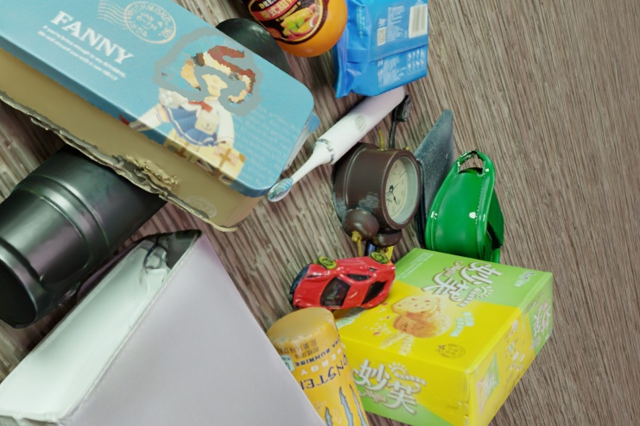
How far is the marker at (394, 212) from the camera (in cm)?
81.8
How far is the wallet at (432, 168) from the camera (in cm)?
87.7
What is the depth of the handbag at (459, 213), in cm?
89.2
